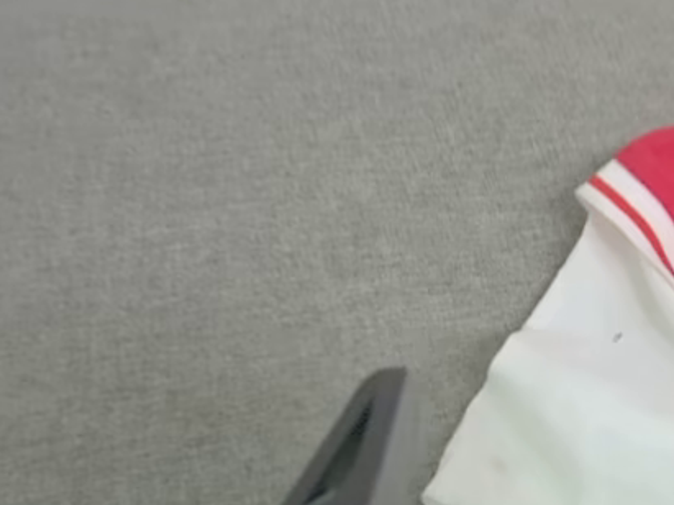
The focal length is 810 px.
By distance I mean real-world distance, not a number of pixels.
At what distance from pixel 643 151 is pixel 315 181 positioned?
4.04 inches

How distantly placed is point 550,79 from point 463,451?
0.146 meters

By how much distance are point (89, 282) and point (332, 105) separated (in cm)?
9.3

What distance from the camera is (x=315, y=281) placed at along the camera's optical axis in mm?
245

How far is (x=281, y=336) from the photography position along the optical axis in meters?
0.236

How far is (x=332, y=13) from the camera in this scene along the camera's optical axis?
1.035 ft

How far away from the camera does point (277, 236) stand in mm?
256

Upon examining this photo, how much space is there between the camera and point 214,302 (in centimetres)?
24.5

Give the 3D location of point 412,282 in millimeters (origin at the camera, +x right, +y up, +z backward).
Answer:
(22, -9, -241)

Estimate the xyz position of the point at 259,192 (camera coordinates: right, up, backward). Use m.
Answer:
(-0.022, 0.018, -0.266)

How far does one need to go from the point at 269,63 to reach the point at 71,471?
0.490ft

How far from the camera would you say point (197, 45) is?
1.016ft

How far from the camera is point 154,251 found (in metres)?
0.258

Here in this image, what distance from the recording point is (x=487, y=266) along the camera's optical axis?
24.1 cm

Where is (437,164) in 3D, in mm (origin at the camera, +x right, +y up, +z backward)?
(32, 29, -265)

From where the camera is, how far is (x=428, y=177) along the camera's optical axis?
262 mm

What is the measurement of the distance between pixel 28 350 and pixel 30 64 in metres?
0.113

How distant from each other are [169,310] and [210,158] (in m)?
0.056
